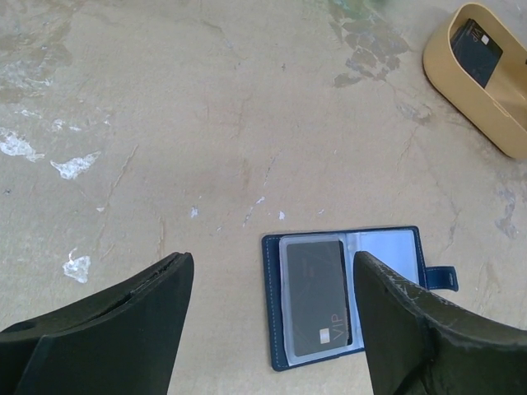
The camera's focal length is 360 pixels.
- Report the depth value at the dark VIP card at (314, 258).
- 287 mm.
- Where along the depth axis is the card holder, counting from the camera?
- 270 mm.
- How long is the dark VIP card at (314, 258) in reality?
- 85 mm.
